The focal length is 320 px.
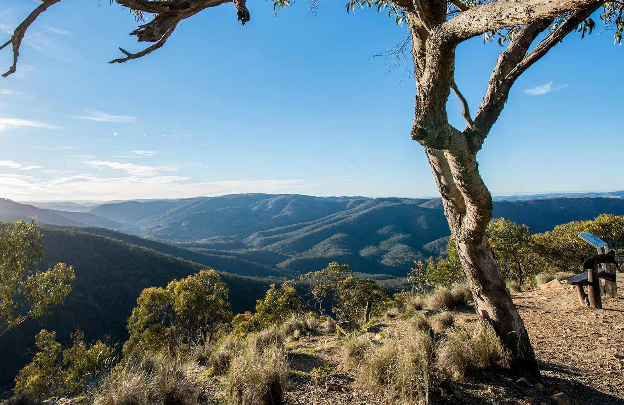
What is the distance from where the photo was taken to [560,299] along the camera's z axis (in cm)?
703

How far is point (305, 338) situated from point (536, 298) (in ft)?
17.6

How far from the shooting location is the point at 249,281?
64531mm

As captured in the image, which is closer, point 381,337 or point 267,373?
point 267,373

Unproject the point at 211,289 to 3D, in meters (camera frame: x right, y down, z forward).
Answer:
(-6.87, 5.94, 21.07)

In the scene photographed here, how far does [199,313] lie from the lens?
1971 cm

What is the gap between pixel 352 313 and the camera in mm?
16615

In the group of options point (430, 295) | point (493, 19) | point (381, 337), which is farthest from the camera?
point (430, 295)

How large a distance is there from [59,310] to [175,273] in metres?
18.2

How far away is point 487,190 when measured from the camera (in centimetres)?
304

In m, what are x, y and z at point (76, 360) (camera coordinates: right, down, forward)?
(-12.30, 8.30, 15.87)

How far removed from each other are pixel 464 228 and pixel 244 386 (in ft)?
8.86

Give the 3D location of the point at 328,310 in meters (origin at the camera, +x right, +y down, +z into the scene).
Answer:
(3.29, 22.97, 67.67)

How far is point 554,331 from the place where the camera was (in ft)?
16.9

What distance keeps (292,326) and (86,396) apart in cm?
602

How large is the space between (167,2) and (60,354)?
2487 cm

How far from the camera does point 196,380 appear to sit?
3.63 metres

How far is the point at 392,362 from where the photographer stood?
11.0 feet

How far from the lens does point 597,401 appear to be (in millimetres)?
3086

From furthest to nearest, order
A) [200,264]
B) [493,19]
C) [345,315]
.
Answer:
[200,264]
[345,315]
[493,19]

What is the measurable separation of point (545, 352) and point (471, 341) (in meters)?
1.60

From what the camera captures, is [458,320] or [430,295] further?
[430,295]

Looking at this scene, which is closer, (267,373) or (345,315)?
(267,373)
